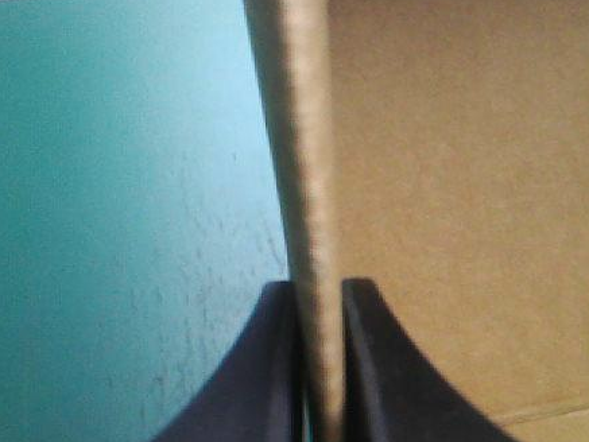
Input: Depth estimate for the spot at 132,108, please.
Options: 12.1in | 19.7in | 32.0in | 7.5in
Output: 19.7in
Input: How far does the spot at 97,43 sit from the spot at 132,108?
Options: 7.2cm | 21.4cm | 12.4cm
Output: 7.2cm
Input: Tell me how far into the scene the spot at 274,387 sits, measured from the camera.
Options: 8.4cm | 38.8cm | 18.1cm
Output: 8.4cm
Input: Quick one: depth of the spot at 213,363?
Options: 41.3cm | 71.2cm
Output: 41.3cm
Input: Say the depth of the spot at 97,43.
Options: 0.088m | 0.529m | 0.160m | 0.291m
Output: 0.529m
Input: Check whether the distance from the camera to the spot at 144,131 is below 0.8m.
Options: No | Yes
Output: Yes
